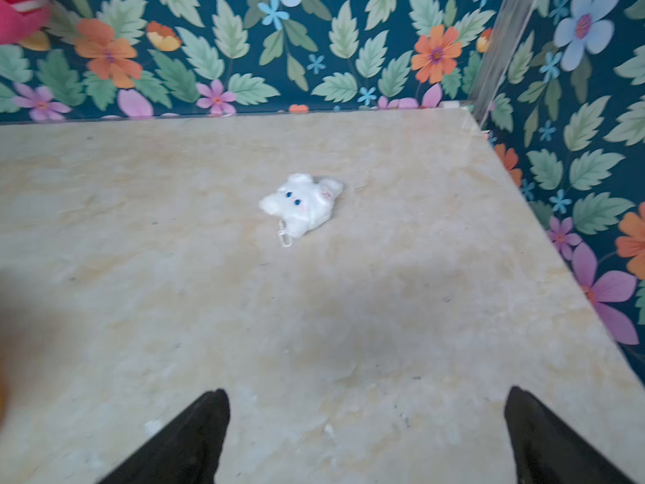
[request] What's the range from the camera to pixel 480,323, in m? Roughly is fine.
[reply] 0.30 m
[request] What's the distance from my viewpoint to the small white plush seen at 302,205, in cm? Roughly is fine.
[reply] 34 cm
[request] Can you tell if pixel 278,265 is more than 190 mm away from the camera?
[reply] Yes
